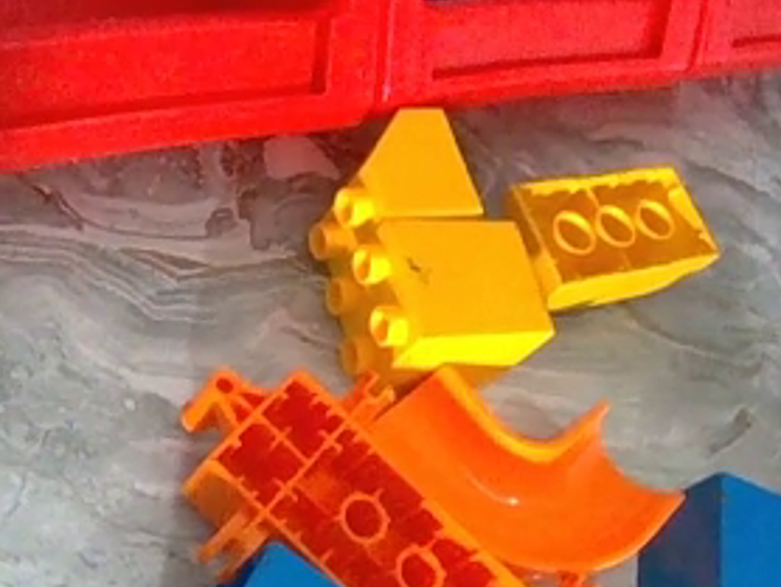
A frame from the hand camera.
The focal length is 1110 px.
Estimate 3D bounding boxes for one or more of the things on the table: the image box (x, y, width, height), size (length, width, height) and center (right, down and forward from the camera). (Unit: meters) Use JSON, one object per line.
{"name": "yellow toy block", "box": [312, 219, 241, 166], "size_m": [0.043, 0.041, 0.031], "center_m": [0.008, 0.003, 0.271]}
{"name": "orange curved toy piece", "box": [368, 368, 315, 205], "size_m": [0.068, 0.048, 0.017], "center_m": [0.031, 0.044, 0.269]}
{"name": "yellow toy block", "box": [312, 110, 171, 148], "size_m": [0.034, 0.030, 0.032], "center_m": [-0.004, -0.024, 0.281]}

